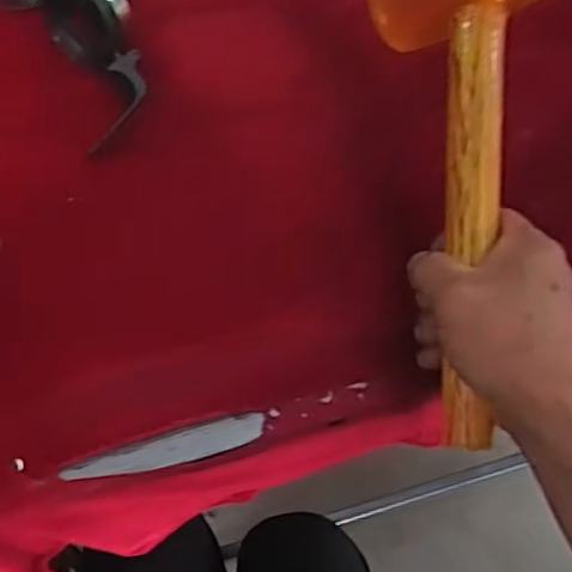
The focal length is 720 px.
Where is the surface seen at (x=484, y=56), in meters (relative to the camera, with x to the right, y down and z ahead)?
(0.112, -0.131, 0.480)

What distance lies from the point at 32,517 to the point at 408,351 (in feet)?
0.853

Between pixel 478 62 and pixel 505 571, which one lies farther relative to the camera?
pixel 505 571

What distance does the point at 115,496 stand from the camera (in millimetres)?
436

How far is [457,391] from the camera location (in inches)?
17.65

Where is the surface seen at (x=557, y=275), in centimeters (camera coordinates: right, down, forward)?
(14.4, -0.2, 43.0)

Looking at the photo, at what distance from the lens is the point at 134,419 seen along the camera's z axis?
43.7cm

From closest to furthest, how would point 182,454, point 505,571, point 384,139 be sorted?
point 182,454 < point 384,139 < point 505,571

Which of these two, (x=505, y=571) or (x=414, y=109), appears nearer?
(x=414, y=109)

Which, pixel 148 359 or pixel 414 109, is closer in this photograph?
pixel 148 359

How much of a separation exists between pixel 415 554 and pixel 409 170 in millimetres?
838

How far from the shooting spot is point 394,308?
0.476m

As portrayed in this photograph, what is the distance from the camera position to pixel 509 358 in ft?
1.327

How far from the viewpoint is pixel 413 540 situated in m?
1.197

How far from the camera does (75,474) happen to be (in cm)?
40.9

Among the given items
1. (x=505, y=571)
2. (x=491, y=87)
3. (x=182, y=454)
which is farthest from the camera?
(x=505, y=571)

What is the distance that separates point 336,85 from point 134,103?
158mm

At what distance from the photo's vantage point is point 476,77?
0.478 meters

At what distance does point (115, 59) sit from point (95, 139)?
2.36 inches

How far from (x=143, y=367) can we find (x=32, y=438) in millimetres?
83

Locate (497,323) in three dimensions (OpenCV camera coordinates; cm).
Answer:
(11.1, 2.3, 41.5)

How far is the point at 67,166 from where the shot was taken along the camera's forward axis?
0.507 meters

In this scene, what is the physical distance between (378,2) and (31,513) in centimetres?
39.9
